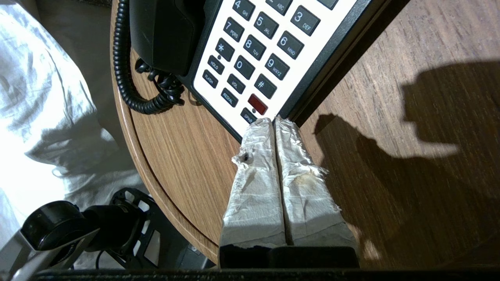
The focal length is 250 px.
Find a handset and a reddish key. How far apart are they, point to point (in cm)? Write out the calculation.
Handset: at (163, 35), depth ~ 16.7 cm
Reddish key: at (258, 104), depth ~ 16.6 cm
Difference in the image plane ~ 7.8 cm
Depth difference = 16.7 - 16.6 = 0.1 cm
Distance = sqrt(difference in the image plane**2 + depth difference**2) = sqrt(7.8**2 + 0.1**2) = 7.8 cm
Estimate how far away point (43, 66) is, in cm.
39.0
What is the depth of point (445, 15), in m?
0.127
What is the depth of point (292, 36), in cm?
14.0
